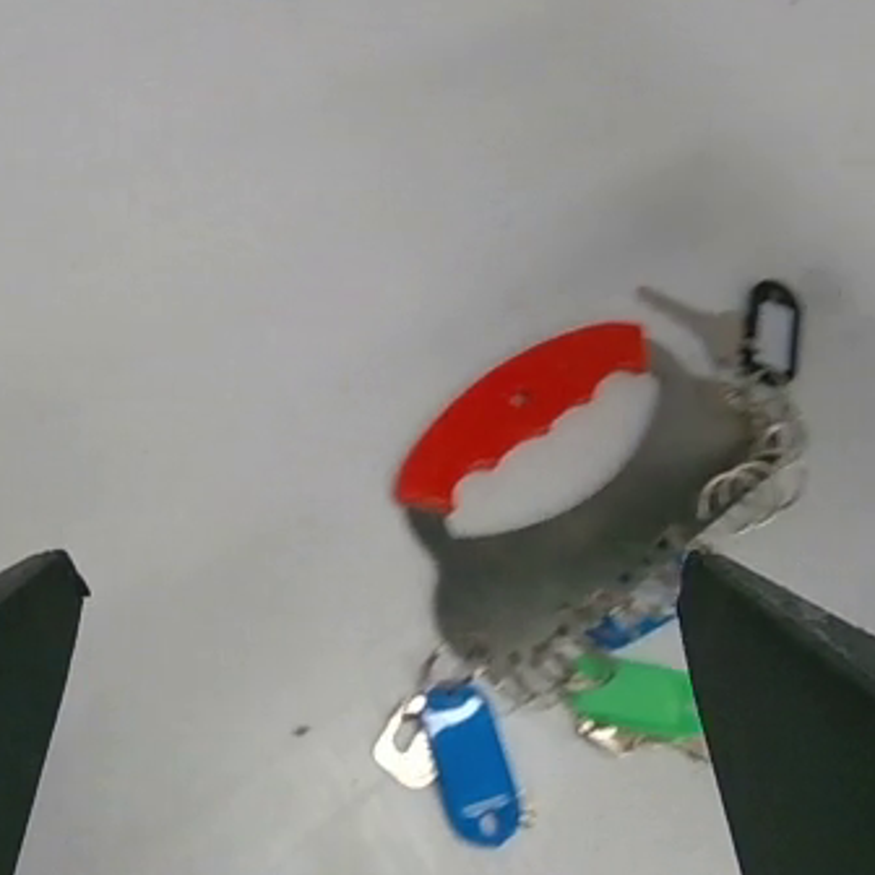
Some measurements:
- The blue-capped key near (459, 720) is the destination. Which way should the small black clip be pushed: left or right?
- Left
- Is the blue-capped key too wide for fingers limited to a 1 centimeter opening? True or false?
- True
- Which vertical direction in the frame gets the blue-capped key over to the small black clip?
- Up
